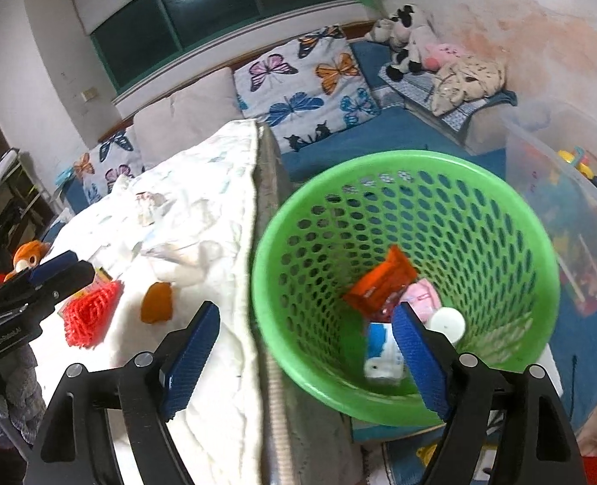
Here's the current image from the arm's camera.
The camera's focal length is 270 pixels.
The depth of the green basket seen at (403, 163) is 0.277m.
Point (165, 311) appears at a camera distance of 0.228m.
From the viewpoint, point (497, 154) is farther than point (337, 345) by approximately 0.279m.
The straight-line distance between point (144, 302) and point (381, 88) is 1.302m.
